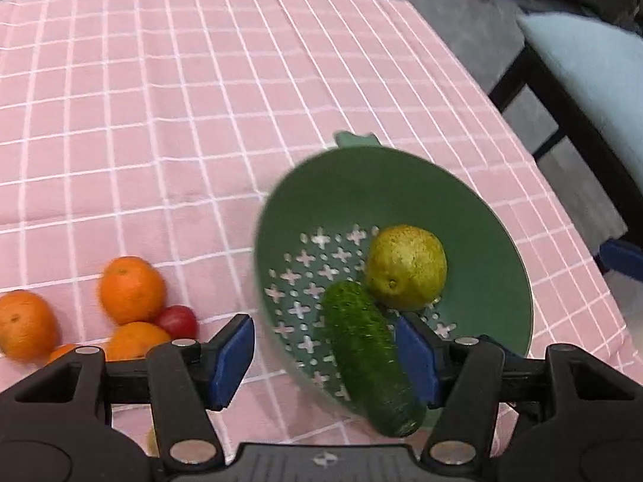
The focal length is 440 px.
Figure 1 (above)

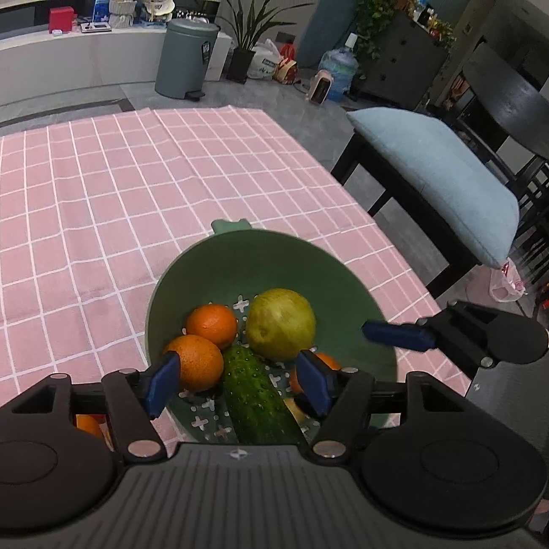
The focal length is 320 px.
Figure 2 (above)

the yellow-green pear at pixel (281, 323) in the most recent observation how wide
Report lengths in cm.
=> ~5.8 cm
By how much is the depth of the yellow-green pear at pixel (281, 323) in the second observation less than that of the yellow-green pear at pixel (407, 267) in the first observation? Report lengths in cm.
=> 5.1 cm
